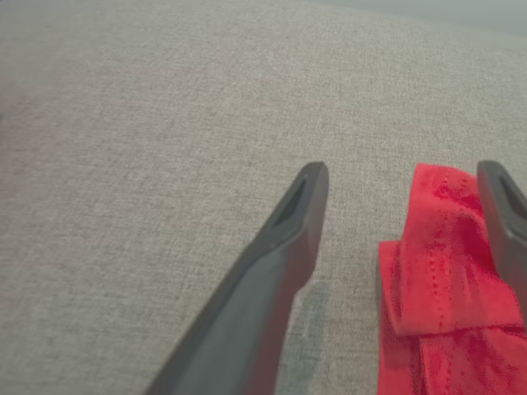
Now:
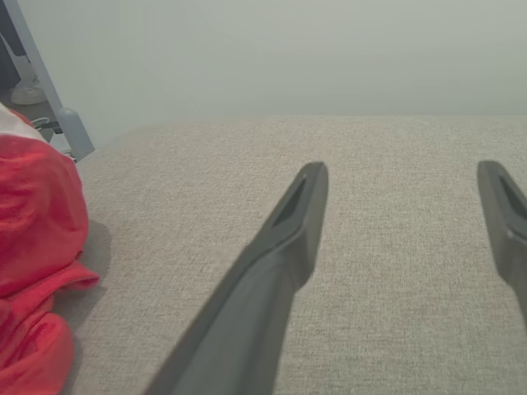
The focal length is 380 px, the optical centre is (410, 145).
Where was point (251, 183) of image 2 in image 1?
[204, 69]
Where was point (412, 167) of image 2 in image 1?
[414, 78]
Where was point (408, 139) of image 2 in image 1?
[409, 43]
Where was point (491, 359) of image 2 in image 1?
hidden
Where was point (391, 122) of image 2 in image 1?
[387, 20]
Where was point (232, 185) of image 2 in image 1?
[177, 67]
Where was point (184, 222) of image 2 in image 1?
[105, 108]
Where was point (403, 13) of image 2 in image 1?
out of view
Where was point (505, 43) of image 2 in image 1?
out of view
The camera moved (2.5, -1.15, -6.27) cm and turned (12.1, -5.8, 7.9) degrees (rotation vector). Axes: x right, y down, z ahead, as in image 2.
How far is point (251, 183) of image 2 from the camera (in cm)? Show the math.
Match in image 1: (204, 69)
Lens distortion: small
Without the rotation = (204, 69) rotated by (-12.1, 5.8, -7.9) degrees = (251, 176)
Parallax in y = 176 - 183 = -7 px, too small to triangulate
Depth by eye ≈ 30.8 cm
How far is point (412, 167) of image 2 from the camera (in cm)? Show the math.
Match in image 1: (414, 78)
Lens distortion: small
Without the rotation = (414, 78) rotated by (-12.1, 5.8, -7.9) degrees = (449, 156)
Parallax in x = 449 - 412 = 37 px
Pixels from centre = 449 - 410 = 39 px
Depth = (focal length · move right - pixels from centre · move ahead) / parallax = (380 · 2.5 - 39 · (-6.27)) / 37 = (950 - (-244.53)) / 37 = 1194.53 / 37 = 32.3 cm
